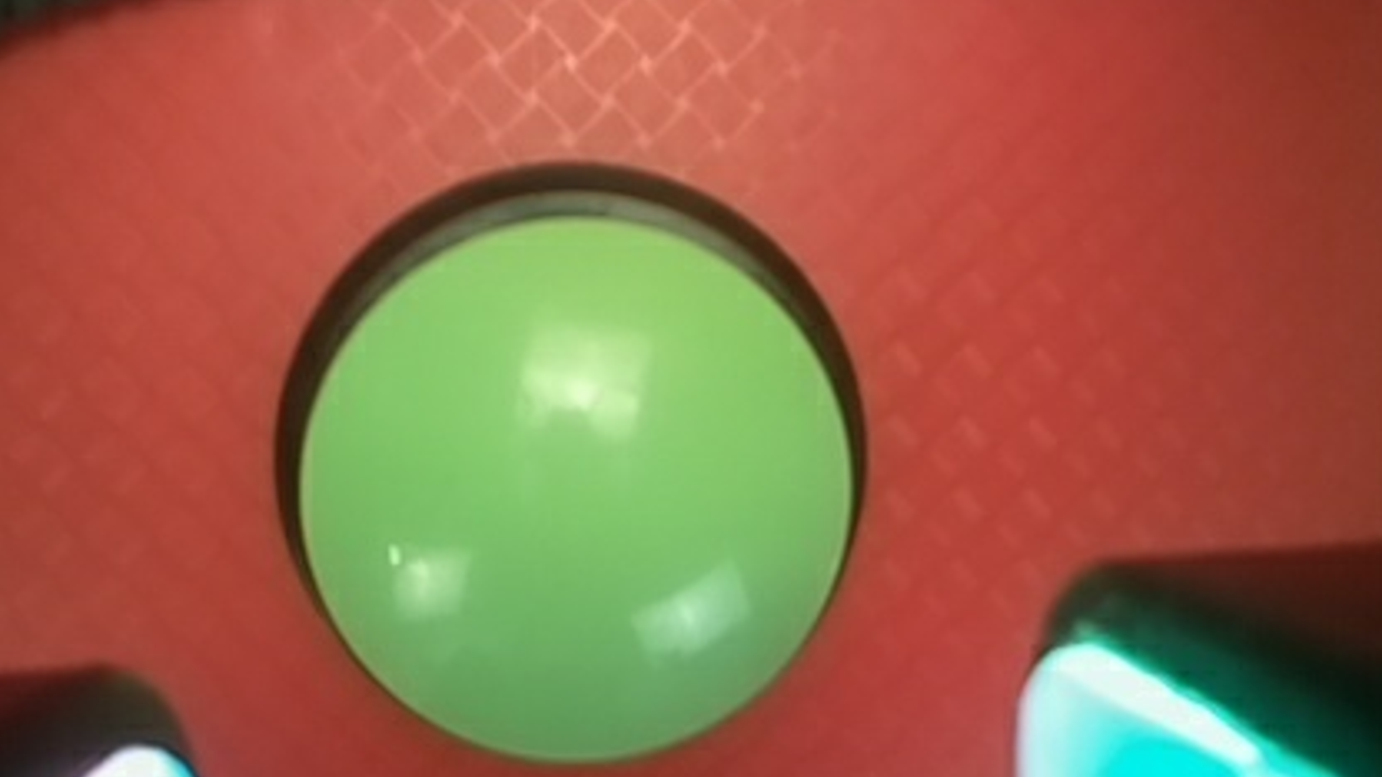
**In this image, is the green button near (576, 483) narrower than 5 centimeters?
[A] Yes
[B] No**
B

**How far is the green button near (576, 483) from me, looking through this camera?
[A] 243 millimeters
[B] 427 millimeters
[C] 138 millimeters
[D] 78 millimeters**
C

